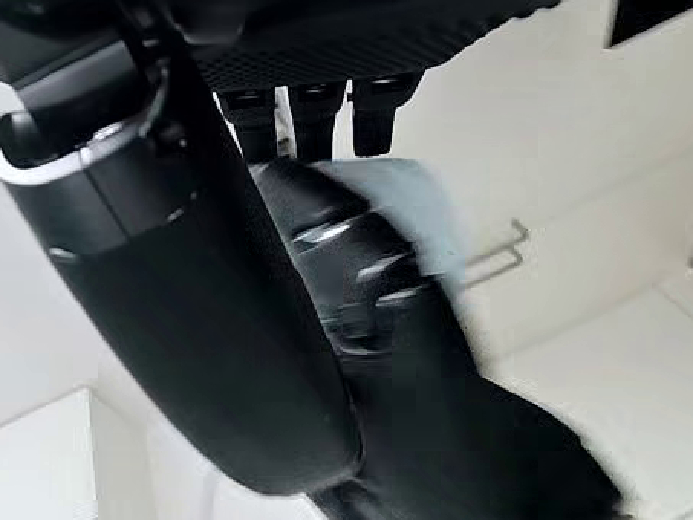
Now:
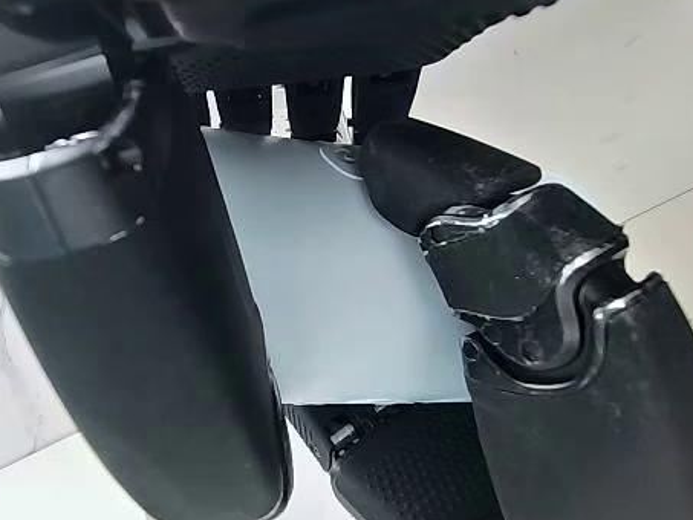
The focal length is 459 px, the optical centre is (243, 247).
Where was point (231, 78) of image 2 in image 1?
on the gripper
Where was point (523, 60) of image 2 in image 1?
[467, 64]
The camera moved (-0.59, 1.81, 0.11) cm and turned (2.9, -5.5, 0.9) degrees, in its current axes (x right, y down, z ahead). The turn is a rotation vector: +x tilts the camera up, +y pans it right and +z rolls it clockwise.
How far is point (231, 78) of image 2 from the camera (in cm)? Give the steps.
Same point in image 1: it moves with the camera, so can't triangulate
Depth by eye ≈ 7.1 cm
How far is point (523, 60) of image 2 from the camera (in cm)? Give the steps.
Same point in image 1: (467, 64)
Lens distortion: small
Without the rotation = (467, 64) rotated by (-2.9, 5.5, -0.9) degrees = (516, 78)
Parallax in y = 78 − 60 = 18 px
Pixels from centre = 78 − 247 = -169 px
Depth = (focal length × move down − pixels from centre × move ahead) ÷ parallax = (459 × 1.81 − (-169) × 0.11) ÷ 18 = (830.79 − (-18.59)) ÷ 18 = 849.38 ÷ 18 = 47.2 cm
